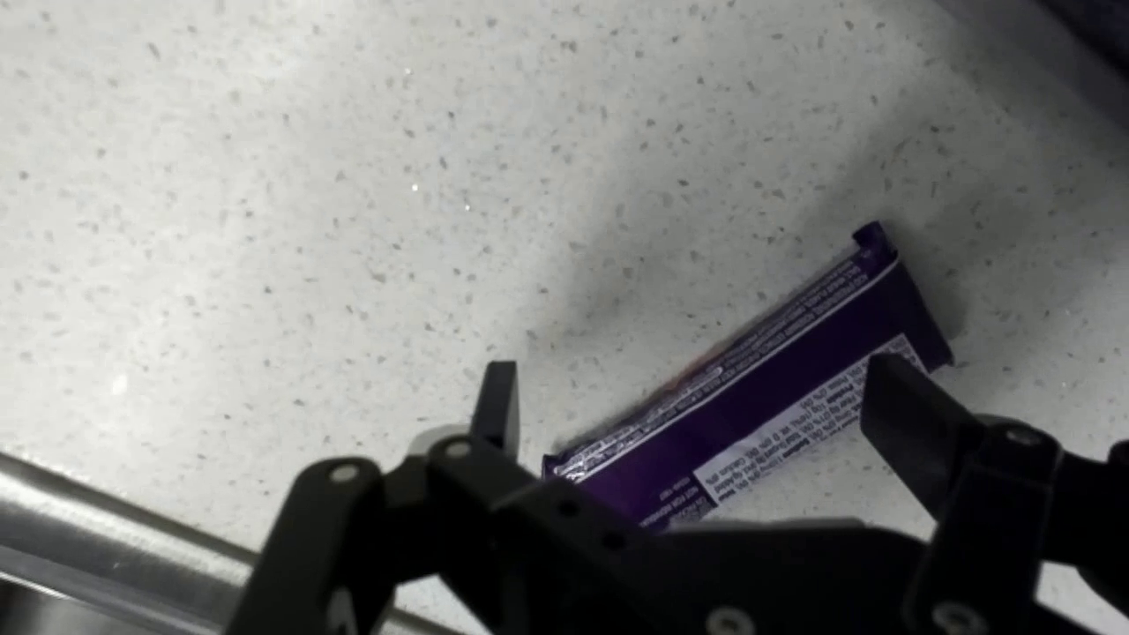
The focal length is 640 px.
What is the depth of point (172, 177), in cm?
16.8
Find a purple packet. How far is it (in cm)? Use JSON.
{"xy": [766, 395], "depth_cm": 18.1}
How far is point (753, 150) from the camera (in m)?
0.175
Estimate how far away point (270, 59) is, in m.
0.159
